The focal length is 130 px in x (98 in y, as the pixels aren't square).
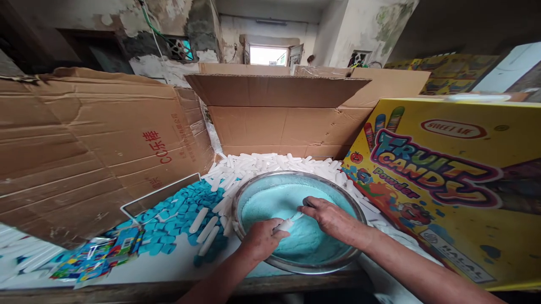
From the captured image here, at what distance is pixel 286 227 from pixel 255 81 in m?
0.487

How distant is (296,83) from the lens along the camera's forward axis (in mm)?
362

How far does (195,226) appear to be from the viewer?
391 mm

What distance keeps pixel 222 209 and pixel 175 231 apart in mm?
143

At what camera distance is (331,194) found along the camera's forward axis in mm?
501

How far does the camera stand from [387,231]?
1.296 ft

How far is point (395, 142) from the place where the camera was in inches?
16.92

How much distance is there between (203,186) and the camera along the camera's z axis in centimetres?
52.8

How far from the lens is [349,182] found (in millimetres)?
611

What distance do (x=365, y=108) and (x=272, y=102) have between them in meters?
0.361

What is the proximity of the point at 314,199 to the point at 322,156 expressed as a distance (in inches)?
20.14

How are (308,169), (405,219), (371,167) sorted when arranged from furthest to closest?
(308,169) > (371,167) > (405,219)

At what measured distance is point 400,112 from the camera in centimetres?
41.8

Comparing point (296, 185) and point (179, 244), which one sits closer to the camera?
point (179, 244)

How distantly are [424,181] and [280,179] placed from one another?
0.450 meters

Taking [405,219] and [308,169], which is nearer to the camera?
[405,219]

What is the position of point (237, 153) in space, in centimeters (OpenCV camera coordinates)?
(-14.7, 0.7, 68.5)

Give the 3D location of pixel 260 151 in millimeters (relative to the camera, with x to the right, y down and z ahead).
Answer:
(-29, -5, 693)

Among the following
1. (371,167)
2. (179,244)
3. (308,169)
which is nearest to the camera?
(179,244)

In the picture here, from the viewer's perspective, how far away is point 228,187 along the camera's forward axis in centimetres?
53.3

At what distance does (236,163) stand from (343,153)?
1.898ft

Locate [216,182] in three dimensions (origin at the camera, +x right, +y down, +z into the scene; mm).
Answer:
(-204, 160, 541)

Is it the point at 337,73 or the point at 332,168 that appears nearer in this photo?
the point at 337,73
